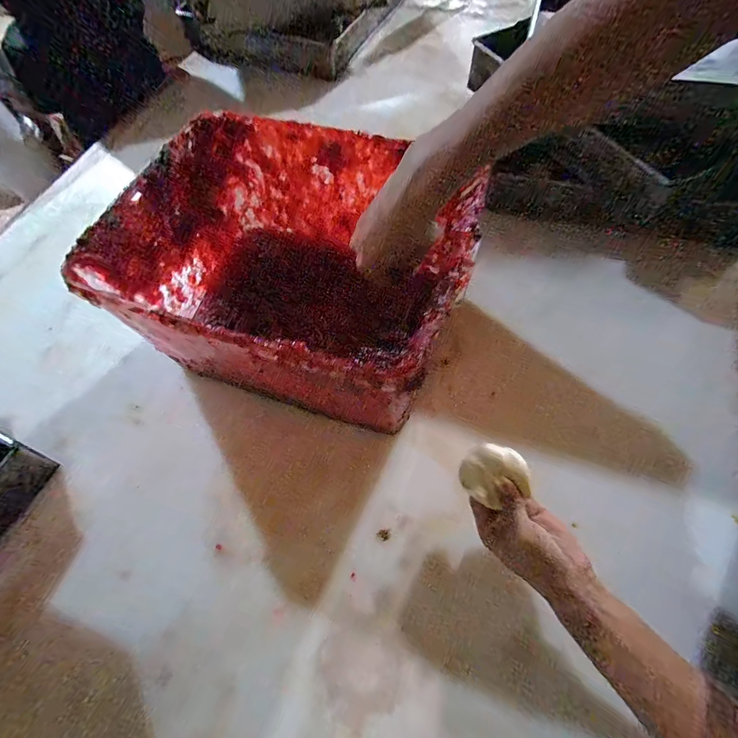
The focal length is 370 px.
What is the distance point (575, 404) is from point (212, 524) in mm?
479

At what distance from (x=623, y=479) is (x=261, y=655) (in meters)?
0.45

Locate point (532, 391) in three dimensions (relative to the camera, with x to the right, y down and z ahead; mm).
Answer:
(216, 30, 484)

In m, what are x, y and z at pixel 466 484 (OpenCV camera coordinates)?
(0.095, 0.112, 0.356)

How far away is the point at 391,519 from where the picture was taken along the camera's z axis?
0.42 m

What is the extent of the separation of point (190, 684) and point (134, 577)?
0.13 metres

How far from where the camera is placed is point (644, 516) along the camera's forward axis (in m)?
0.41

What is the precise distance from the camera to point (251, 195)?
534mm

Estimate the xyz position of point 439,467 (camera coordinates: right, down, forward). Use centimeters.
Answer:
(8.6, 12.0, 44.6)

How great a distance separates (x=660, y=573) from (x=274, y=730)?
1.362 ft

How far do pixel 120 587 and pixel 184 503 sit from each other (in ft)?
0.33

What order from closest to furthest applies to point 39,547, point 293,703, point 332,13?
point 293,703, point 39,547, point 332,13

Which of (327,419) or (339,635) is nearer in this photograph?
(339,635)

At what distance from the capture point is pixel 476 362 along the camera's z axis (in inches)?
19.49

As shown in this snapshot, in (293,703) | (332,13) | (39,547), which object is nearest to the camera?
(293,703)

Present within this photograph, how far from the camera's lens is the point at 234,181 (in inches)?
20.30

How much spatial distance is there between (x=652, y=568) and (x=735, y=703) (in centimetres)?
10.6

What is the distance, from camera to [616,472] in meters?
0.44

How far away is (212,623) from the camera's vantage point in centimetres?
39.4

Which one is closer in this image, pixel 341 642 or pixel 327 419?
pixel 341 642

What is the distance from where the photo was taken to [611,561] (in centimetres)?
38.6

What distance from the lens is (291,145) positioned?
1.480 ft

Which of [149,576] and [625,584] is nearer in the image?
[625,584]
